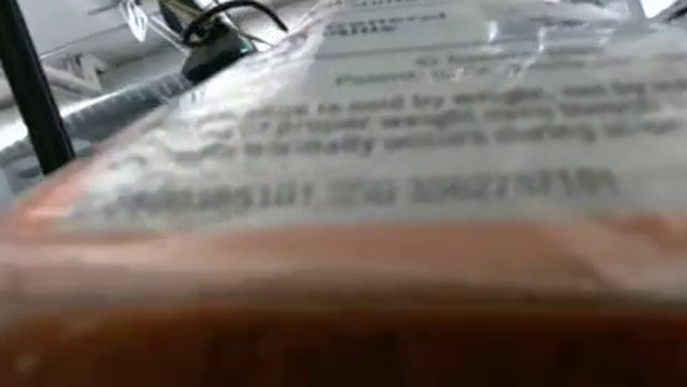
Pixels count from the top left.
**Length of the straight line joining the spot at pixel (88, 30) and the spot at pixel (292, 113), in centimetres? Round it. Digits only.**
484

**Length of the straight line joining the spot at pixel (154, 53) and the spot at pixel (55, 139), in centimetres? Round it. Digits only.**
446

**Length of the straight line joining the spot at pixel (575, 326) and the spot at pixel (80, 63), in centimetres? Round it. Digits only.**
507

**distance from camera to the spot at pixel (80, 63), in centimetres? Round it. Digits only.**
452

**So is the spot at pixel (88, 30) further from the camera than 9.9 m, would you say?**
nope

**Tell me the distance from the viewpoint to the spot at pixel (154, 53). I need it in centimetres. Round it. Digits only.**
482

